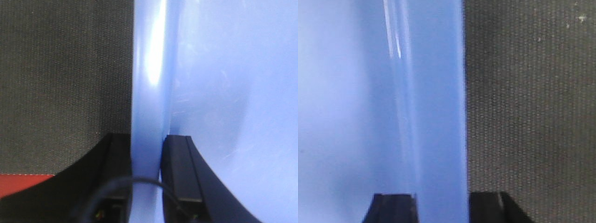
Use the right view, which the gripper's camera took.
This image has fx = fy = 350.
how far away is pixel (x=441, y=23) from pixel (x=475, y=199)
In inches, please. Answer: 2.0 in
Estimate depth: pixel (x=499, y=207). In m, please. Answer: 0.099 m
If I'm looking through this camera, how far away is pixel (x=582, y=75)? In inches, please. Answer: 7.9 in
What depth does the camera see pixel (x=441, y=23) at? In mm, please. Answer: 81 mm
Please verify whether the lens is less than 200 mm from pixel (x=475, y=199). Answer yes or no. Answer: yes
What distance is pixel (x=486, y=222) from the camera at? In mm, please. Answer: 92 mm
